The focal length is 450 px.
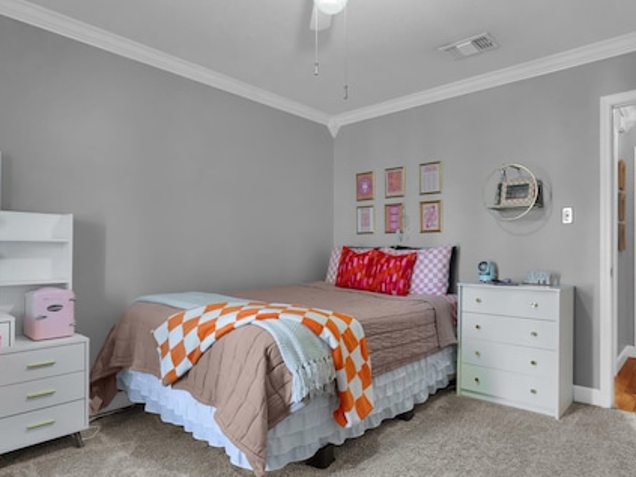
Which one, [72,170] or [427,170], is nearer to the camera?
[72,170]

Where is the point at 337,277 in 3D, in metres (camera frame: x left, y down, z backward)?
(-0.19, 0.35, -3.94)

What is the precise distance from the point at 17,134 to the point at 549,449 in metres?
3.46

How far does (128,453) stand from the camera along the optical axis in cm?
245

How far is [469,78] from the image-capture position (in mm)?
3511

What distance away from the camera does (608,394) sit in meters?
2.71

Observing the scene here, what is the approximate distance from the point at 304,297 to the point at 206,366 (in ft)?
3.72

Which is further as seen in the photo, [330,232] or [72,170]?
[330,232]

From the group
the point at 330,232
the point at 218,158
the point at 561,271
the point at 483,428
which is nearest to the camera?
the point at 483,428

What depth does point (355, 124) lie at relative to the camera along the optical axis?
450cm

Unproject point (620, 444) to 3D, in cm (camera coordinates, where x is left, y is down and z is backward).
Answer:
(-164, 112, -217)

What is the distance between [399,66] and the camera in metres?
3.38

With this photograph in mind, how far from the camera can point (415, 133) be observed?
3.97 metres

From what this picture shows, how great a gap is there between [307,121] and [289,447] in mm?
3200

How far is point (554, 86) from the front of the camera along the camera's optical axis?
3.09 m

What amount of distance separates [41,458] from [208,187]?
80.7 inches

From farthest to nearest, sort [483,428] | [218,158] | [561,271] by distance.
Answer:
[218,158]
[561,271]
[483,428]

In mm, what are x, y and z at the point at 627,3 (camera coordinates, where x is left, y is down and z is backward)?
(-1738, -1318, -2335)

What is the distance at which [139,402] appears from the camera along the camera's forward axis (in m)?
2.99

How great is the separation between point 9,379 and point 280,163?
2.56 meters

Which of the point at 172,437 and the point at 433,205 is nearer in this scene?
the point at 172,437

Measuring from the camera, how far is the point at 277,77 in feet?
12.2

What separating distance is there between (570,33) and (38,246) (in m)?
3.50
